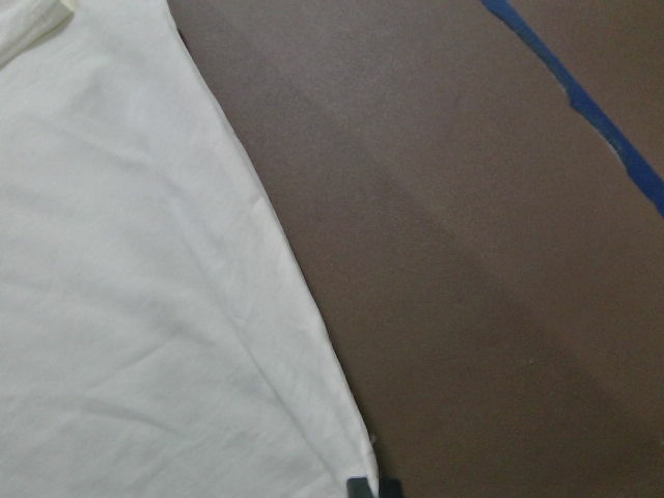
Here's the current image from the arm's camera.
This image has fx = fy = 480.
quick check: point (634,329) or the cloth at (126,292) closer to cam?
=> point (634,329)
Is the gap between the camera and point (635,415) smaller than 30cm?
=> yes
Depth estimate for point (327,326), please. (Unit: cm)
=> ~22.5cm
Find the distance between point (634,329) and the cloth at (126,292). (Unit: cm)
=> ~23.8cm
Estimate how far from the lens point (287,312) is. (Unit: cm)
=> ~22.7cm
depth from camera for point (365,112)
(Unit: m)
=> ~0.242m
